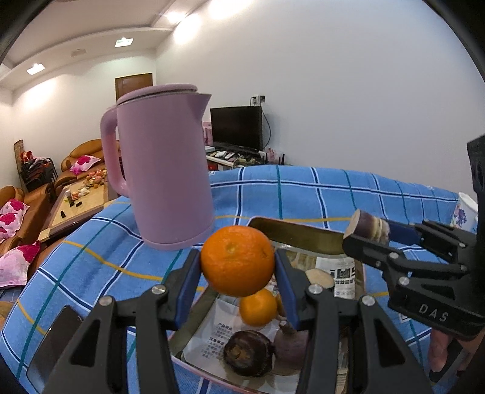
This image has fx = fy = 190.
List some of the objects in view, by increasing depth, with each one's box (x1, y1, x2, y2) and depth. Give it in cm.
pink electric kettle: [101, 84, 214, 250]; 19.5 cm
black flat-screen television: [210, 106, 263, 150]; 174.3 cm
pink floral pillow: [70, 155, 101, 175]; 224.1 cm
brown wooden door: [115, 73, 153, 100]; 276.4 cm

